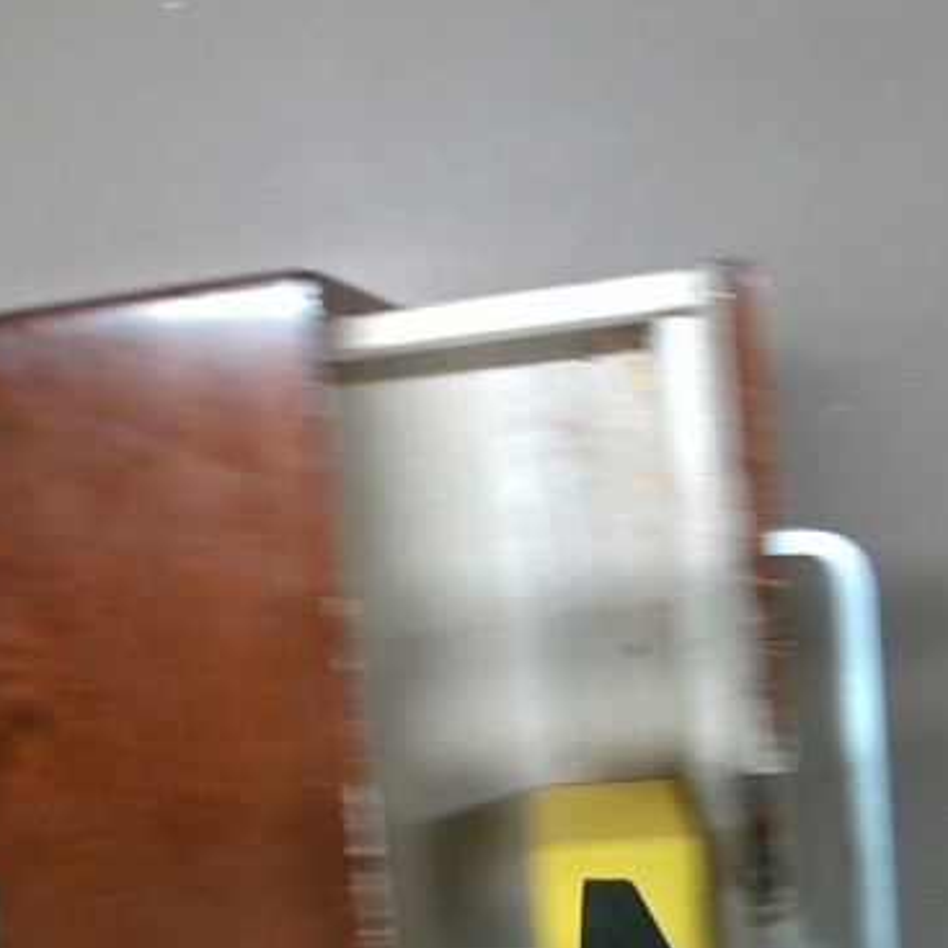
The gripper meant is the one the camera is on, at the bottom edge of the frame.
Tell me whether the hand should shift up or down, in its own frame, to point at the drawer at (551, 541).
Up
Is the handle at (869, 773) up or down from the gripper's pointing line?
Down
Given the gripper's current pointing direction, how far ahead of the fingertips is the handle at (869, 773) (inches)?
Approximately 10.9 in
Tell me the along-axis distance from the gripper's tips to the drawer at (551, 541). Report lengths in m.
Approximately 0.172 m
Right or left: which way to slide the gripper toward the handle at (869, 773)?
Right
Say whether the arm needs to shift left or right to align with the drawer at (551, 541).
Right
